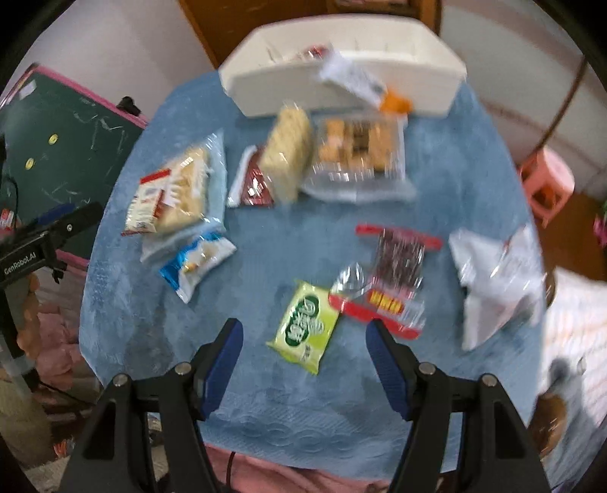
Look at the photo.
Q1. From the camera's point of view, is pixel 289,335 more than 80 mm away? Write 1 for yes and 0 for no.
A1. 1

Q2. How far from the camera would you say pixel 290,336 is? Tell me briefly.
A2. Roughly 180 mm from the viewpoint.

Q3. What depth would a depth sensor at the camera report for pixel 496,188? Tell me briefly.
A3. Approximately 192 mm.

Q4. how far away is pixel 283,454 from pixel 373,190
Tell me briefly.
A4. Just about 255 mm.

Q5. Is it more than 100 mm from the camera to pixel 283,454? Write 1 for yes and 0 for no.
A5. 1

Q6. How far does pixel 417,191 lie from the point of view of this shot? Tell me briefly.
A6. Around 209 mm.

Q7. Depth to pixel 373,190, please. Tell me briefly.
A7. Roughly 189 mm.

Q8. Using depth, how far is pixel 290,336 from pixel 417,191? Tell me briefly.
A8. Approximately 185 mm.

